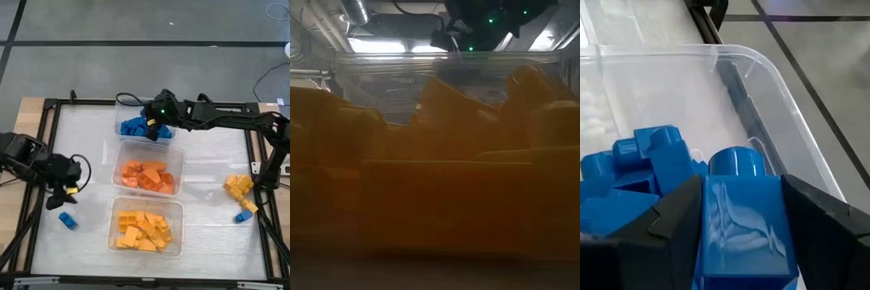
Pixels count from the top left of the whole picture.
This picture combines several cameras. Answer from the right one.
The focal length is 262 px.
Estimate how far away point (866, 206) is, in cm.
151.6
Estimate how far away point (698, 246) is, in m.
0.090
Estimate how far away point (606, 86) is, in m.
0.338
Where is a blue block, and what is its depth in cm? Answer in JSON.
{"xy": [744, 221], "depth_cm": 9.0}
